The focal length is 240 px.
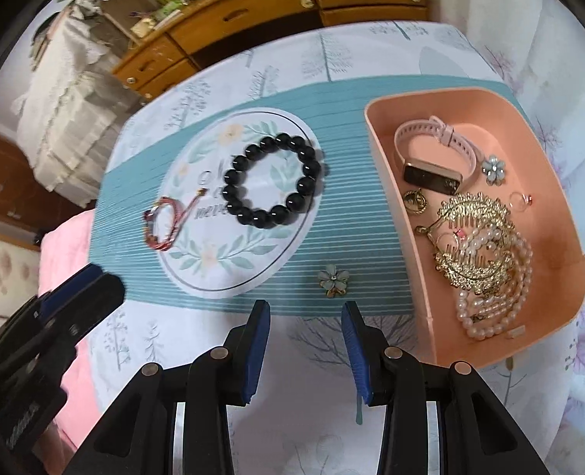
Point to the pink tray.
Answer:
(388, 186)

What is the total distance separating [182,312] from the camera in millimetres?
205

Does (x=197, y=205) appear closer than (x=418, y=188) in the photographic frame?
No

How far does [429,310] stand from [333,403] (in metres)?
0.103

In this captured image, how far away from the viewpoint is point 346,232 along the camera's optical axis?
0.558 ft

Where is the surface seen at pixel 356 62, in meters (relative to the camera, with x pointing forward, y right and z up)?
(0.213, 0.071, 0.205)

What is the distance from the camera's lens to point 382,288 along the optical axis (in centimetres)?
15.1

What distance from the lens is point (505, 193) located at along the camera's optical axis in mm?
129

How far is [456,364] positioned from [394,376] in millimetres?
25

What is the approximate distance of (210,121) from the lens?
0.263 m

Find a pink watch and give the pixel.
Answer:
[434,159]

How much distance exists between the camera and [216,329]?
188 millimetres

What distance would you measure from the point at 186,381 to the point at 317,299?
0.115 m

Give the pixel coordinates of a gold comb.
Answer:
[476,240]

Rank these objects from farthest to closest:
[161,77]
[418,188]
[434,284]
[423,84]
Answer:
[161,77], [423,84], [418,188], [434,284]

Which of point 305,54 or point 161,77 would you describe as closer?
point 305,54

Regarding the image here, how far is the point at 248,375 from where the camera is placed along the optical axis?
0.070 m

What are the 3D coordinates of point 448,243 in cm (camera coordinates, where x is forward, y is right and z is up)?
(13.7, 10.7, -0.3)

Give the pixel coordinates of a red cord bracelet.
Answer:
(161, 229)

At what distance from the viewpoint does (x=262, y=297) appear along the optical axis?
0.591ft

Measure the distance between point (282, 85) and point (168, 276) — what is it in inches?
9.78

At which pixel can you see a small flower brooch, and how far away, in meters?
(334, 281), 0.164 meters

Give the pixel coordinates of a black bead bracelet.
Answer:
(272,181)
